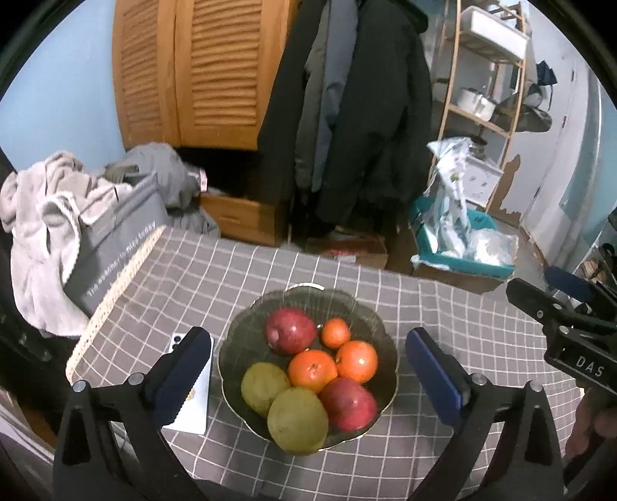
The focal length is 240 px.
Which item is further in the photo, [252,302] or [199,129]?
[199,129]

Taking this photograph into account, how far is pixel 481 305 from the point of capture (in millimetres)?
392

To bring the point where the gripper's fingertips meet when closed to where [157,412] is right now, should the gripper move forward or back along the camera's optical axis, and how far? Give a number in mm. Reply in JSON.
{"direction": "back", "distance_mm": 75}

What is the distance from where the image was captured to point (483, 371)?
31.0 centimetres

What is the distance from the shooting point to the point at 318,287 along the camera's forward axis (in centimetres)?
40.2

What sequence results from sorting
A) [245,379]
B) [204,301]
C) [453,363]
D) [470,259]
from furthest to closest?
[470,259] > [204,301] > [245,379] > [453,363]

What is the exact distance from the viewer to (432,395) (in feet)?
0.242

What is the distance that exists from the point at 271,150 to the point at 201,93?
13.15 inches

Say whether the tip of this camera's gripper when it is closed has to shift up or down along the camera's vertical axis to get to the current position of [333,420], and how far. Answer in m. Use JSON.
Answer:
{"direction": "down", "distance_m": 0.146}

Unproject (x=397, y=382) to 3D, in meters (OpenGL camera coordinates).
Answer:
(0.116, -0.158, -0.261)

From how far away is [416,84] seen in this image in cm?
42.6

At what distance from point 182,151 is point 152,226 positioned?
0.500 meters

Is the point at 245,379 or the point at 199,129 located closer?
the point at 245,379

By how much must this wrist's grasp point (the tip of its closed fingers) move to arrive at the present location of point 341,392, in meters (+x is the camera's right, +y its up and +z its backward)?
(0.039, -0.114, -0.103)

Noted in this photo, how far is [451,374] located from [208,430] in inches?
12.07

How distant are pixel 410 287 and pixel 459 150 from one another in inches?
18.06

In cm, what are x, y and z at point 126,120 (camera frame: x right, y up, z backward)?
(-76.0, 58.8, -64.7)

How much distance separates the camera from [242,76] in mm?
504

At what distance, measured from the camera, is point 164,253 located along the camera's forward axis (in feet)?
1.396

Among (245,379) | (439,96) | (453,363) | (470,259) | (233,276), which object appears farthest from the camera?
(439,96)

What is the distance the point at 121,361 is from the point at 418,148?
790 millimetres

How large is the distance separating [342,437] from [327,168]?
54.3 cm

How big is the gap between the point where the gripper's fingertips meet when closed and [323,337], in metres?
0.221

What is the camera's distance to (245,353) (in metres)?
0.332

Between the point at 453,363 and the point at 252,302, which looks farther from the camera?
the point at 252,302

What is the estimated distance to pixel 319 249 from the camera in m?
0.829

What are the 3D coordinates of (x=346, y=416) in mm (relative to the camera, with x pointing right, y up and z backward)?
(43, -171, -216)
